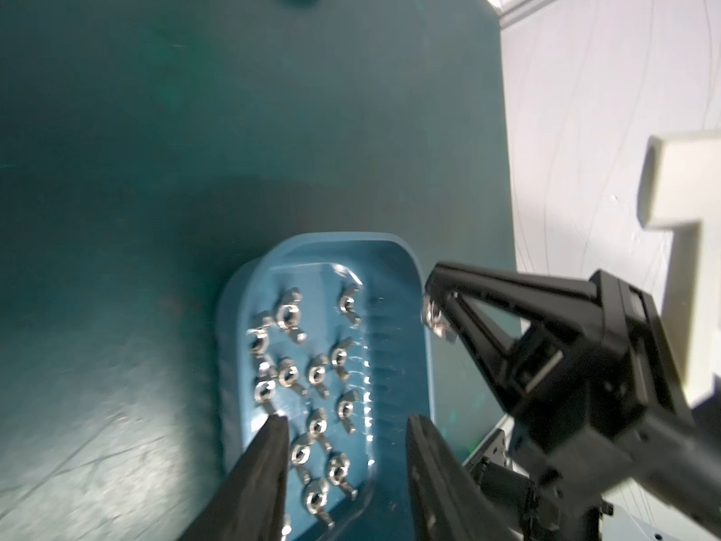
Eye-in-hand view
farther target (the spot at (53, 257), the spot at (374, 181)) - the spot at (374, 181)
sensor-to-spot at (397, 285) distance - 26.8 cm
3D dist the spot at (53, 257) to the spot at (55, 217) - 1.8 cm
depth to the spot at (104, 367) - 15.2 cm
the spot at (55, 217) distance from lens - 13.9 cm
the spot at (111, 185) depth - 15.5 cm
viewer distance to the spot at (56, 24) - 14.0 cm
